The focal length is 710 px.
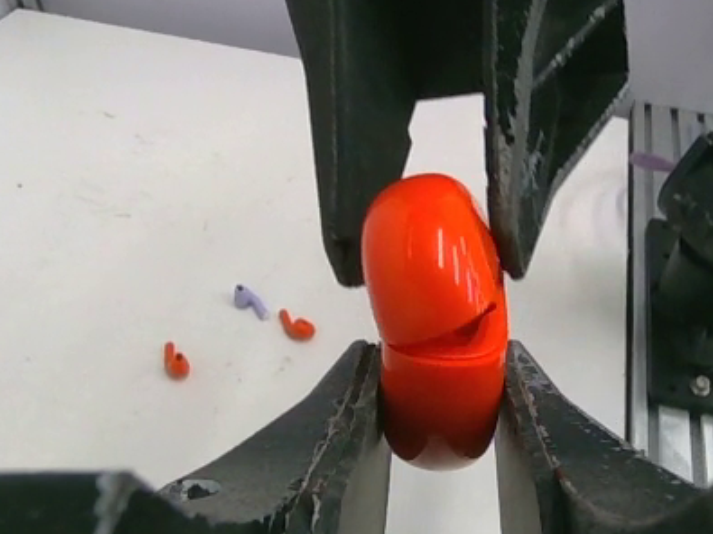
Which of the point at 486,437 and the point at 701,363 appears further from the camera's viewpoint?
the point at 701,363

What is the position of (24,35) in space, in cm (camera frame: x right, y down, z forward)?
(-35.8, -25.2, 81.3)

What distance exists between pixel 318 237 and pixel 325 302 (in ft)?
0.238

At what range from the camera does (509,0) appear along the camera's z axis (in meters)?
0.127

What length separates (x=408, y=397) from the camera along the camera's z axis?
0.114 meters

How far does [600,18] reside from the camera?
0.525 ft

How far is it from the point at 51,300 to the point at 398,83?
436mm

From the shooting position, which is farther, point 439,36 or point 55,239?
point 55,239

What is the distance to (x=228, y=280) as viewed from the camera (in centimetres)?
55.5

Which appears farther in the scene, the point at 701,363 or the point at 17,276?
the point at 17,276

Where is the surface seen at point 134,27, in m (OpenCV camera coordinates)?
(-0.262, -0.286, 0.880)

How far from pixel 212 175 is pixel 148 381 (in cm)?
22.2

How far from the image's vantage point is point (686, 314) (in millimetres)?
505

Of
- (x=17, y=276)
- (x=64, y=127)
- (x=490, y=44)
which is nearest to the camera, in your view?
(x=490, y=44)

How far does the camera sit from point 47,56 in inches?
30.85

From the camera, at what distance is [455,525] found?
41.4 cm

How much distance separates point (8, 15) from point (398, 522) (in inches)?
29.16

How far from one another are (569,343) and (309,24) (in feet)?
1.368

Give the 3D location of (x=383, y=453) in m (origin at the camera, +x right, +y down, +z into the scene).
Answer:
(0.005, 0.032, 0.122)

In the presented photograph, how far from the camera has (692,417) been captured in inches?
18.46

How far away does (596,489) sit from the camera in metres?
0.071

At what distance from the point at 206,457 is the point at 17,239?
261 mm

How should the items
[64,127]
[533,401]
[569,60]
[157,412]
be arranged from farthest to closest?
1. [64,127]
2. [157,412]
3. [569,60]
4. [533,401]
